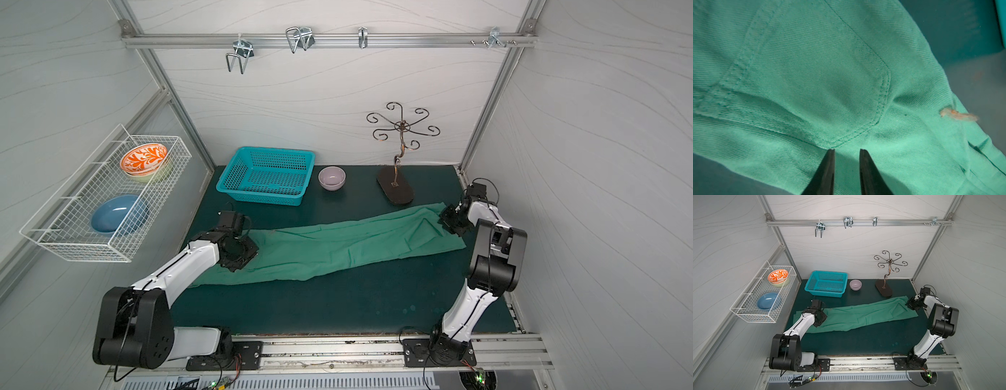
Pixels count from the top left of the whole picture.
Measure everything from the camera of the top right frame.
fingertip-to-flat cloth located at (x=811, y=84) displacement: left: 36 mm; up: 49 mm; forward: 36 mm
